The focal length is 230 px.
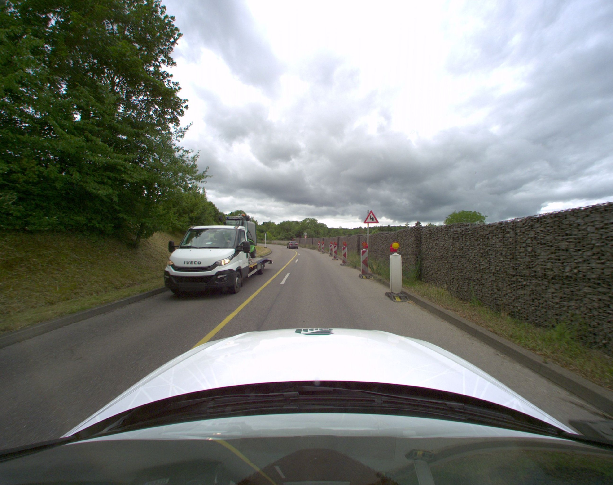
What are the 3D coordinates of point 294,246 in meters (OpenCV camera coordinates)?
(-3.22, 1.01, 43.95)

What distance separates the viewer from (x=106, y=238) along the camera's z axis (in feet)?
30.3

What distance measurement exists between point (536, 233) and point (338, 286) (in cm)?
530

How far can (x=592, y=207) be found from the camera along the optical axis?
3082mm

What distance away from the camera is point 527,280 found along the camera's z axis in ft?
13.0

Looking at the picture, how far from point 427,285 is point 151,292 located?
8.43m

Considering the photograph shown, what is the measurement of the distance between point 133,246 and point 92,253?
203cm

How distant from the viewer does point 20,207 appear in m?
6.28

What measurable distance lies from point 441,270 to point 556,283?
3440 millimetres

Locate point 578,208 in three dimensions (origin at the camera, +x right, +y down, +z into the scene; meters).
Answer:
(3.78, -0.45, 3.24)

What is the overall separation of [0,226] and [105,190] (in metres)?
2.55

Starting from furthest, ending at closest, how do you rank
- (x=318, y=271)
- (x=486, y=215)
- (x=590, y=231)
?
(x=486, y=215)
(x=318, y=271)
(x=590, y=231)

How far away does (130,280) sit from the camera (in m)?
8.13

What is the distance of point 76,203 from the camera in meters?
8.50

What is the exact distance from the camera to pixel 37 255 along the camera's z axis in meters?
6.39

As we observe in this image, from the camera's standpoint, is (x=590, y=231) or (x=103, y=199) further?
(x=103, y=199)

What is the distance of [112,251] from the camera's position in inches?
345

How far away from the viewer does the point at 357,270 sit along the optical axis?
483 inches

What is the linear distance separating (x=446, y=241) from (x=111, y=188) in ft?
36.9

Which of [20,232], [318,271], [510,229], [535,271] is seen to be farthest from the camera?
[318,271]

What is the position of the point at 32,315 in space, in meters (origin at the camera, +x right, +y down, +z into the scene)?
(-5.50, 1.45, 4.53)

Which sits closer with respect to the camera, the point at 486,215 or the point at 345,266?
the point at 345,266

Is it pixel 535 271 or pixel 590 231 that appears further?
pixel 535 271
